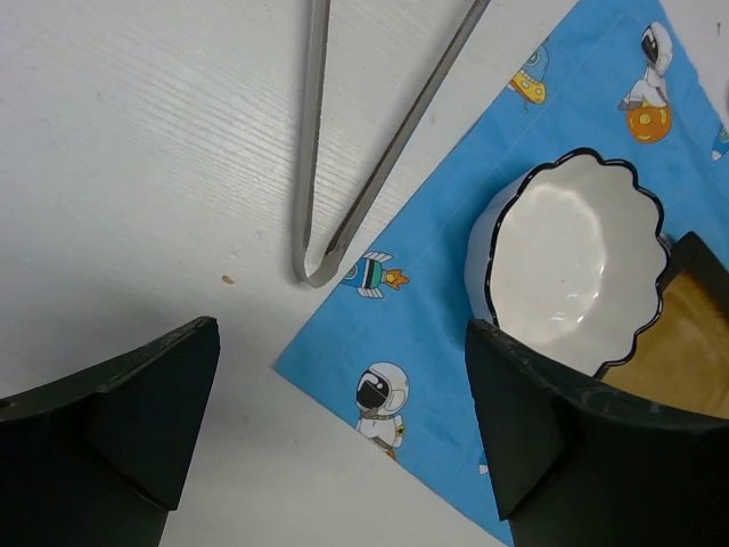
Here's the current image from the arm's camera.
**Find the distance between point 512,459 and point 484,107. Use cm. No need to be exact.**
about 24 cm

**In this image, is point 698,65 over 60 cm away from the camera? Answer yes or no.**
no

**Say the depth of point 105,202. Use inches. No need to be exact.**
about 9 in

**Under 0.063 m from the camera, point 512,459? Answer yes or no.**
no

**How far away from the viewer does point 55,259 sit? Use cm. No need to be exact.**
about 21 cm

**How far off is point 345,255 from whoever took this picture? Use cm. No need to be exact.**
about 26 cm

